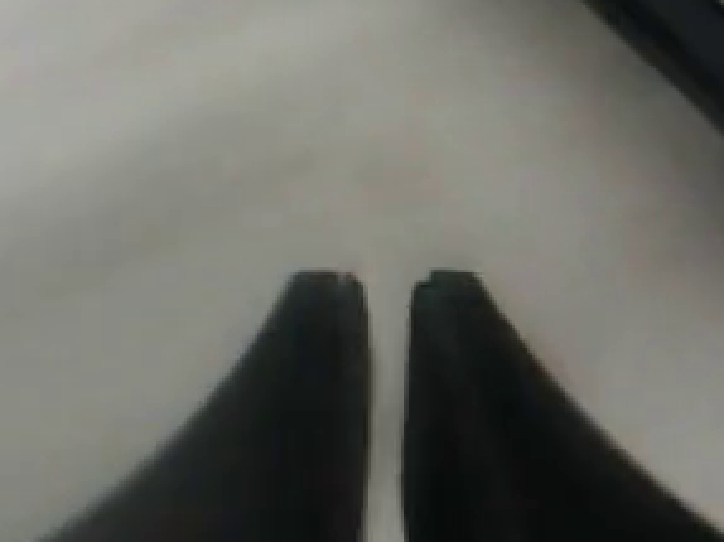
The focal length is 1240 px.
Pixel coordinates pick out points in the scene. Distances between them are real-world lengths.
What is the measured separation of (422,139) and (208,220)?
46mm

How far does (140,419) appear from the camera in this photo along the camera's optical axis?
255 millimetres

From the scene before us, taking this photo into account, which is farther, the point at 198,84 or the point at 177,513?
the point at 198,84

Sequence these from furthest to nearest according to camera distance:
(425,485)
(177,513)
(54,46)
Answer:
(54,46) > (425,485) > (177,513)

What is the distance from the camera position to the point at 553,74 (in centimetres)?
25.2

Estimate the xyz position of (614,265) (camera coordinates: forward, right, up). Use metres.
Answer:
(0.263, 0.053, 0.001)

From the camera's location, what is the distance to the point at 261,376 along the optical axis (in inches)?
3.69

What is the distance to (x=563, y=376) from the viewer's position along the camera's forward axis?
267 mm

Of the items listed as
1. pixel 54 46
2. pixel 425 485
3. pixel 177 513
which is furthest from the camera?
pixel 54 46

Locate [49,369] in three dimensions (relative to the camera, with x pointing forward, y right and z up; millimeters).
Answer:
(250, -61, -19)

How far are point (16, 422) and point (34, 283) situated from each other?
0.027 meters

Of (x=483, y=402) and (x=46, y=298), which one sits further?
(x=46, y=298)

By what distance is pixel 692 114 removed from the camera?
258 mm

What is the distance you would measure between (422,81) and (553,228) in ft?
0.137

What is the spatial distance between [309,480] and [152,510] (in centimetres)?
1.1

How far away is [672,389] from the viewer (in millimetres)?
271

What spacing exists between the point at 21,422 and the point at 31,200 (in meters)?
0.044

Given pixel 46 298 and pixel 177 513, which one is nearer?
pixel 177 513

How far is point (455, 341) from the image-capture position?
100 mm

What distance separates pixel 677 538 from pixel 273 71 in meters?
0.181

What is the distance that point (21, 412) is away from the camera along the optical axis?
0.824 ft

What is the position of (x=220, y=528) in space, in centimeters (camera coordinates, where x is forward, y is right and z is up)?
(7.4, -0.8, -1.4)

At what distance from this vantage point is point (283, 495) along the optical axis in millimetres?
78
